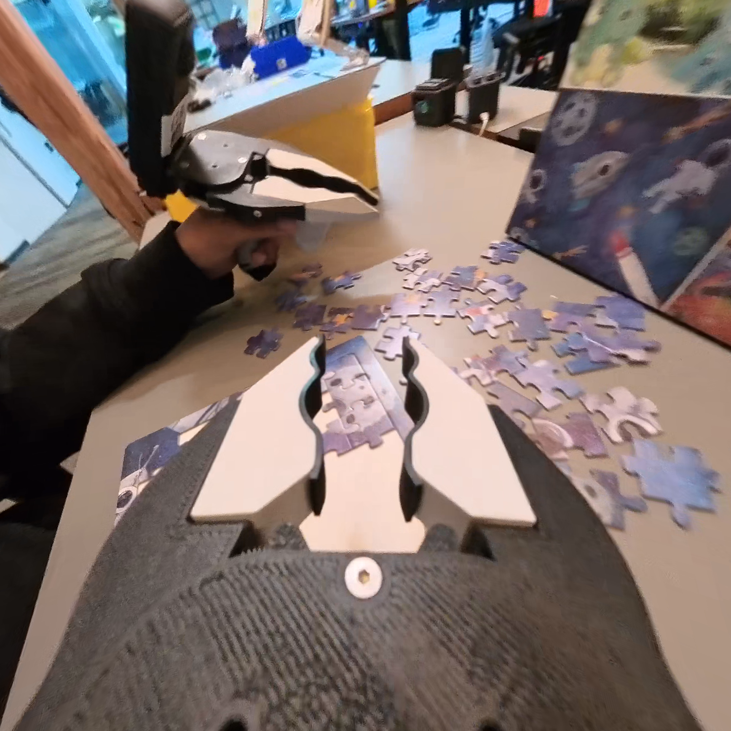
The picture puts the puzzle board at pixel 356,358 at a depth of 25.4 centimeters.
From the lens, the spot at 604,54 is about 20.6 centimeters away.
The estimated distance from the puzzle board at pixel 356,358 to the spot at 272,92 is 138.2 centimeters.
In the real scene, the spot at 105,340 and the spot at 201,19 are separated by 563.5 centimeters, point to point.
